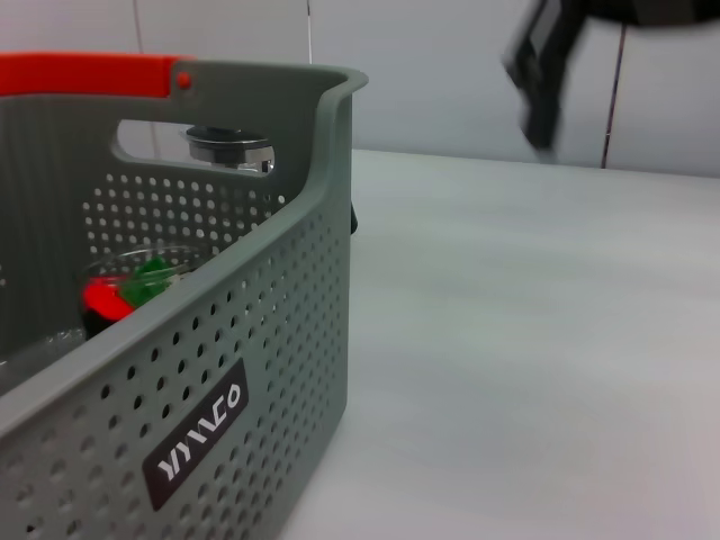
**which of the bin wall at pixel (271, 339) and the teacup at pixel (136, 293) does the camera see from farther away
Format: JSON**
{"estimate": "teacup"}

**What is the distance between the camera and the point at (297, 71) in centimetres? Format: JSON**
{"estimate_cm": 34.9}

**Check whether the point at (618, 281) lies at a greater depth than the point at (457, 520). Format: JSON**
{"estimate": true}

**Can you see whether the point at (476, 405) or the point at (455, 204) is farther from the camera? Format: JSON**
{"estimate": "point at (455, 204)"}

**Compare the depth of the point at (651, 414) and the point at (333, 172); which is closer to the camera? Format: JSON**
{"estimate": "point at (333, 172)"}

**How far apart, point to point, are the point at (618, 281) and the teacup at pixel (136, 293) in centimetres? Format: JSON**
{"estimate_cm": 36.7}

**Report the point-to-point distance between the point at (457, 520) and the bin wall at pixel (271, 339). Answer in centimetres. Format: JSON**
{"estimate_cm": 13.3}

